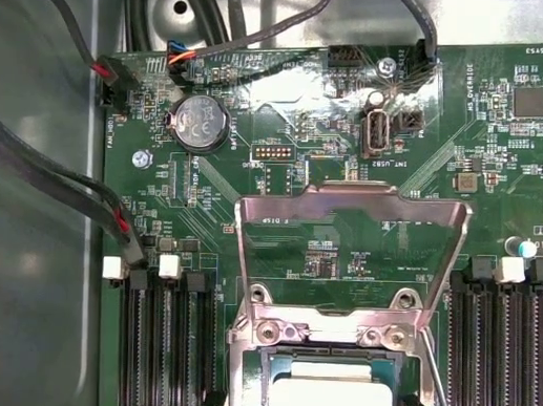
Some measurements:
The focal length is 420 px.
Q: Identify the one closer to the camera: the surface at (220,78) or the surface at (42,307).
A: surface at (42,307)
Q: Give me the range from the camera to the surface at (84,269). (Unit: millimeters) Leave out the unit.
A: 149
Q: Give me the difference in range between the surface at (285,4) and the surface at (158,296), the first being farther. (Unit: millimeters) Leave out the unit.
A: 26
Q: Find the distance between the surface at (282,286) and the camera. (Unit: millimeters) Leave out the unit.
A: 153
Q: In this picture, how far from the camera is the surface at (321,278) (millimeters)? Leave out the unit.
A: 153
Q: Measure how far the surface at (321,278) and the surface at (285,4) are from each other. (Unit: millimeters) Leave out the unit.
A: 112
